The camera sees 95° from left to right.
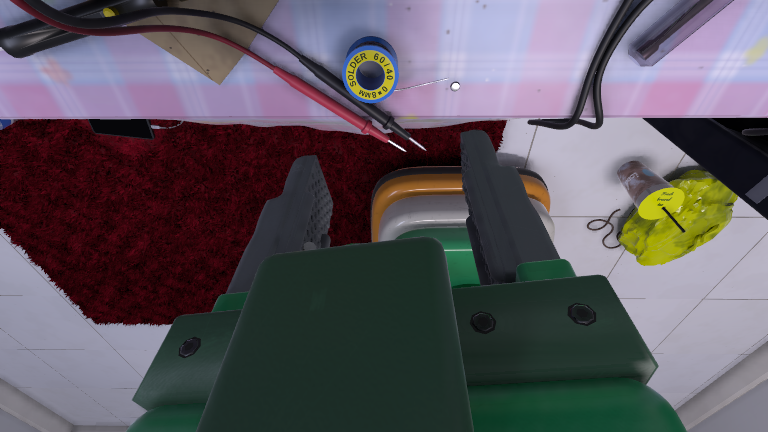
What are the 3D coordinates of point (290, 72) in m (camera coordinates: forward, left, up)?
(0.245, 0.065, 0.100)

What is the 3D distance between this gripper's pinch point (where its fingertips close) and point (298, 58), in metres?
0.130

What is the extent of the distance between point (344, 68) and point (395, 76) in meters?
0.033

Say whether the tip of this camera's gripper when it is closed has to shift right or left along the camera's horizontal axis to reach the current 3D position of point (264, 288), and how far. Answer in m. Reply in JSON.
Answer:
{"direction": "left", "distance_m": 0.022}

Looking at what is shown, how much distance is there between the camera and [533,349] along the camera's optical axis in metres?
0.061

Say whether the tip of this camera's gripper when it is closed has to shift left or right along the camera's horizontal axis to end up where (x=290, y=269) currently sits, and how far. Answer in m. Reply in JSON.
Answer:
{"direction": "left", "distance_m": 0.018}

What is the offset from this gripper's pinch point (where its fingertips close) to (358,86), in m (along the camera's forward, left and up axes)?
(0.072, 0.020, 0.064)

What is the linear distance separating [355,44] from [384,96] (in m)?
0.039

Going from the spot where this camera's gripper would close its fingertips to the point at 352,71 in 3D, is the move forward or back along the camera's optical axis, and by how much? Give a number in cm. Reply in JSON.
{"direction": "forward", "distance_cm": 6.6}

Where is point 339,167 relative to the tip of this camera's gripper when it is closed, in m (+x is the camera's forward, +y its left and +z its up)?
(0.792, 0.123, 0.111)

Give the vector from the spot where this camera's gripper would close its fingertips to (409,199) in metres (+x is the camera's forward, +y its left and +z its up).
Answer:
(0.660, -0.056, 0.018)

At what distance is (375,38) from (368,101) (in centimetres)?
4.0

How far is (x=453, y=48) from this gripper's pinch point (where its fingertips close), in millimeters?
127

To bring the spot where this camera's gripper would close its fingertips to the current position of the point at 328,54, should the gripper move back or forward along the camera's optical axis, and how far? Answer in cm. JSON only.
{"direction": "forward", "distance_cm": 8.0}

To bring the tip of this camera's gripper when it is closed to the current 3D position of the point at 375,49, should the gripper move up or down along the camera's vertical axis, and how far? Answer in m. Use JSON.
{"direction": "up", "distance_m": 0.081}

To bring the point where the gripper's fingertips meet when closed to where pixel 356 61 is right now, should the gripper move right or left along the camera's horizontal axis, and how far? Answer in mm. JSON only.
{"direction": "left", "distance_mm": 21}

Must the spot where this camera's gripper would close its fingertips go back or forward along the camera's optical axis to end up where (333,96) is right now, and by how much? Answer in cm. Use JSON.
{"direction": "forward", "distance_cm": 9.9}

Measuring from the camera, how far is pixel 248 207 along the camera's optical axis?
1.047 metres

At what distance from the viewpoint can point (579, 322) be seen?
0.208 ft

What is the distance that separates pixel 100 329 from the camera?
59.24 inches
